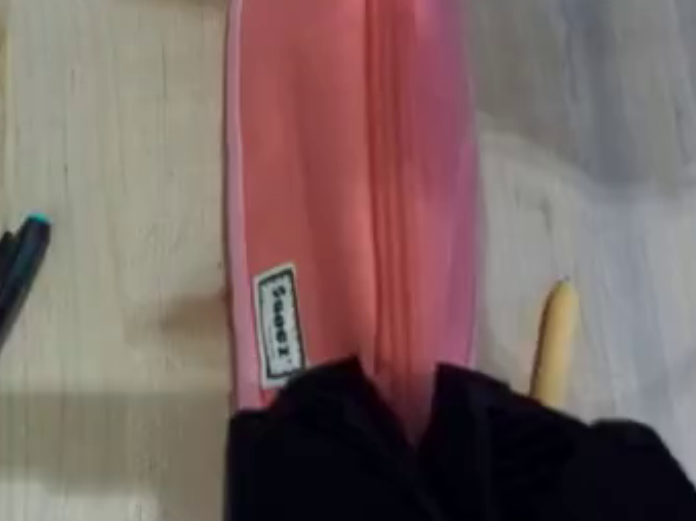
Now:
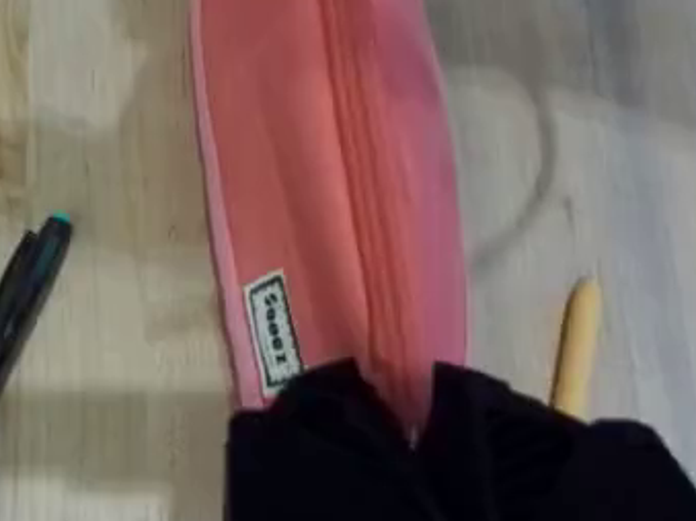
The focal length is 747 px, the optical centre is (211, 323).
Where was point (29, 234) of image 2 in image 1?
[7, 235]
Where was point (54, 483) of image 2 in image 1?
[33, 485]
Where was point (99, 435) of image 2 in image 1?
[78, 438]
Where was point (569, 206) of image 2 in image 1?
[547, 208]
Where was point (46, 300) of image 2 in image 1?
[24, 301]
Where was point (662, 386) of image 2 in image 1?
[638, 388]
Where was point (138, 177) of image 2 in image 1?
[118, 177]
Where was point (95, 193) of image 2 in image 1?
[74, 194]
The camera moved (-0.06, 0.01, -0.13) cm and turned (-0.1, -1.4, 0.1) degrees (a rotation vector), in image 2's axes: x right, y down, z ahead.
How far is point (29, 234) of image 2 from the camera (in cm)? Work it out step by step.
Same point in image 1: (7, 235)
Lens distortion: small
Corrected for the turn = (7, 235) rotated by (0.1, 1.4, -0.1) degrees = (26, 235)
Shift in x = 26 − 29 = -3 px, too small to triangulate
Estimated depth ≈ 27.4 cm
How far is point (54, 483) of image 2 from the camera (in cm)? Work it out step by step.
Same point in image 1: (33, 485)
Lens distortion: small
Corrected for the turn = (33, 485) rotated by (0.1, 1.4, -0.1) degrees = (53, 483)
Shift in x = 53 − 54 = -1 px, too small to triangulate
Estimated depth ≈ 26.1 cm
